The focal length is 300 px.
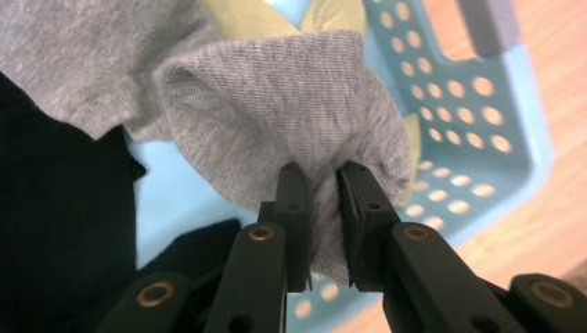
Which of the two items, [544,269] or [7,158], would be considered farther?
[544,269]

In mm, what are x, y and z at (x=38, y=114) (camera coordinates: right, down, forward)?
(-132, -27, 154)

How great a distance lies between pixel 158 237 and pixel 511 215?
0.884 feet

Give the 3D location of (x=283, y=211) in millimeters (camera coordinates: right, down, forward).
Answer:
(-3, 12, 78)

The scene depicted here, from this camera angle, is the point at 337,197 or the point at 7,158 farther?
the point at 7,158

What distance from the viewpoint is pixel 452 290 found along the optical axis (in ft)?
0.178

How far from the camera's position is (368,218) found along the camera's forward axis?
7.7 cm

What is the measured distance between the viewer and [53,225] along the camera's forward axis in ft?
0.559

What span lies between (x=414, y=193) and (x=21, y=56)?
0.658 ft

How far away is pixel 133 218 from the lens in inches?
7.21

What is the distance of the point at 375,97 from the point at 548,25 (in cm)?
19.9

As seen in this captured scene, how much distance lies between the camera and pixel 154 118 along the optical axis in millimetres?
166

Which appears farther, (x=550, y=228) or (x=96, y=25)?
(x=550, y=228)

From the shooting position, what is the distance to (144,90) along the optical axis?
0.156 meters

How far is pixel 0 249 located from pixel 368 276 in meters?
0.202

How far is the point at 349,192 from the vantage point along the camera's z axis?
89 millimetres

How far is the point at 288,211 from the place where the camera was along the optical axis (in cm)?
7.7
